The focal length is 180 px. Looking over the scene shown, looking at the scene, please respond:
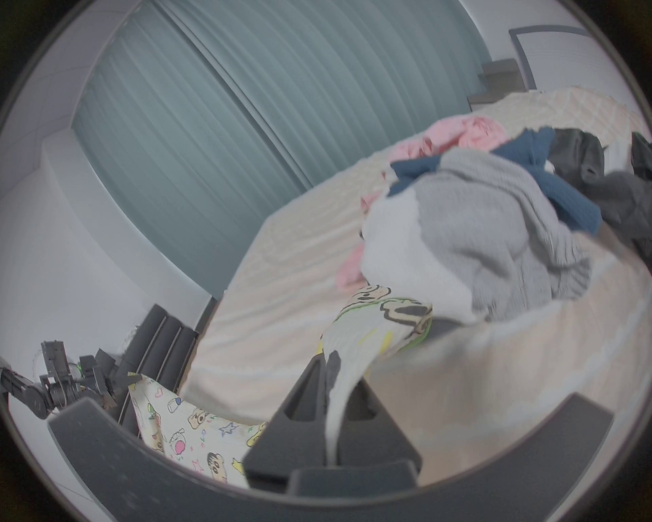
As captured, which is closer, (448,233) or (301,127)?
(448,233)

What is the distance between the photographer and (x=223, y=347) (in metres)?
0.344

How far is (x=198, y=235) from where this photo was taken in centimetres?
135.1

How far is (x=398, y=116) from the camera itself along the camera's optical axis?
84.4cm

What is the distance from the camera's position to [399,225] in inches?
6.01

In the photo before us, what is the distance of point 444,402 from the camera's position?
10.6 cm

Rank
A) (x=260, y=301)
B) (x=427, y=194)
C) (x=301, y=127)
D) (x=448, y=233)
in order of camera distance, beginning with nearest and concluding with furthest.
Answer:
(x=448, y=233), (x=427, y=194), (x=260, y=301), (x=301, y=127)

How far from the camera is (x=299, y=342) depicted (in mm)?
242

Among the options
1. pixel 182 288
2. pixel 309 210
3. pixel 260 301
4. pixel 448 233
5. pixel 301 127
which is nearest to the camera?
pixel 448 233

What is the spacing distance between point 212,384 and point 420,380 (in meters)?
0.383

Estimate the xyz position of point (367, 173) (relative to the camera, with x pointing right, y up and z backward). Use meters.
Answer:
(0.147, 0.309, -0.579)

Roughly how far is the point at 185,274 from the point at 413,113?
96.90 inches

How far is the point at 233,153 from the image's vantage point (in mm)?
974

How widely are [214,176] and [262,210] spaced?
1.451ft

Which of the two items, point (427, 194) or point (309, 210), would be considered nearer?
point (427, 194)

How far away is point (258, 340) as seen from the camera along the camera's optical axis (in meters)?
0.295

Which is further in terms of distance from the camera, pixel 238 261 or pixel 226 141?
pixel 238 261

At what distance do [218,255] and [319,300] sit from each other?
1.588m

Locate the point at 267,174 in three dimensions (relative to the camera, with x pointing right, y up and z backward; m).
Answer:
(-0.400, 0.579, -1.079)

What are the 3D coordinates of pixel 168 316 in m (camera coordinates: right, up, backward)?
(-1.508, -0.531, -1.278)

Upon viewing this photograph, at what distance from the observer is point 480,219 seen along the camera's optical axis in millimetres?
112

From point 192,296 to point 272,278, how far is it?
177.4 cm
